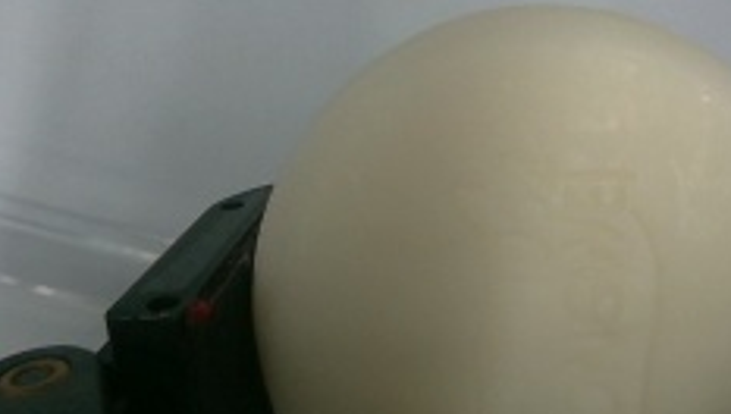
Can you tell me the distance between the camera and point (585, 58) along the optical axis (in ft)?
0.216

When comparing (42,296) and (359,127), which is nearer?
(359,127)

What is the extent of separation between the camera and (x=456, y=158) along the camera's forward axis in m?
0.066

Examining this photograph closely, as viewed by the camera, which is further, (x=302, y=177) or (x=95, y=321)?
(x=95, y=321)

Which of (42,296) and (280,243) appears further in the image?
(42,296)

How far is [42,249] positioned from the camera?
0.154m

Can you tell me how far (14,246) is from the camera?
0.508ft

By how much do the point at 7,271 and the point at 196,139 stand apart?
0.162 feet

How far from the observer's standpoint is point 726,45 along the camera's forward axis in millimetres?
130

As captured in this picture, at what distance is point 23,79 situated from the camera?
154mm

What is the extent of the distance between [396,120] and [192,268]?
0.029 metres

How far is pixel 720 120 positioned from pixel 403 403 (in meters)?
0.043

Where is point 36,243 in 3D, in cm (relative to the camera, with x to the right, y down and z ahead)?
(-6.9, 0.8, 15.4)

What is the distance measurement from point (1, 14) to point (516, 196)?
135 mm

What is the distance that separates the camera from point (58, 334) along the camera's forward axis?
15.3cm

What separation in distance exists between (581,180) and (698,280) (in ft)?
0.051

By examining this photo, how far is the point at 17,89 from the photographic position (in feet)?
0.508

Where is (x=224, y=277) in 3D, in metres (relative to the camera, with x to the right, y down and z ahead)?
(-0.015, 0.008, 0.078)

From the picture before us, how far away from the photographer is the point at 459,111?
6.7 centimetres

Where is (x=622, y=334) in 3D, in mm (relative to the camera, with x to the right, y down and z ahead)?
(25, 13, 64)
